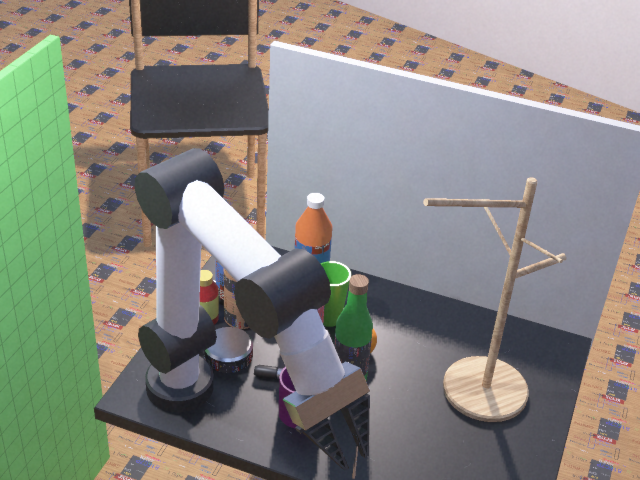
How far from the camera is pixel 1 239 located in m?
1.892

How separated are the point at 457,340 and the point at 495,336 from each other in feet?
0.614

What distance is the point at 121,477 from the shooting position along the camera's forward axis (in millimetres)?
2607

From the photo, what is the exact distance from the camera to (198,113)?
10.385 feet

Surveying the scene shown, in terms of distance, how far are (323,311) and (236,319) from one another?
0.160 m

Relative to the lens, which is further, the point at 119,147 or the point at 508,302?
the point at 119,147

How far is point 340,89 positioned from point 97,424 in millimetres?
1118

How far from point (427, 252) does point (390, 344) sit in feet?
1.299

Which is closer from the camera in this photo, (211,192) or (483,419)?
(211,192)

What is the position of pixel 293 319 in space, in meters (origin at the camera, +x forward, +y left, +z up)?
(1.261, 0.033, -0.100)

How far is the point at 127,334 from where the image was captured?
119.03 inches

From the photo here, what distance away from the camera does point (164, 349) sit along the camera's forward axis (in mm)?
1543

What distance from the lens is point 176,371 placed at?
1601 millimetres

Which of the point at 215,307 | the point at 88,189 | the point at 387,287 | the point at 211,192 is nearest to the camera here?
the point at 211,192

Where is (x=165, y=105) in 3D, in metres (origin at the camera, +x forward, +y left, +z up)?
(3.193, 0.494, 0.430)

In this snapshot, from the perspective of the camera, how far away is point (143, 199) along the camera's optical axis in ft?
4.559

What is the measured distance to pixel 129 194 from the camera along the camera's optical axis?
358.2cm
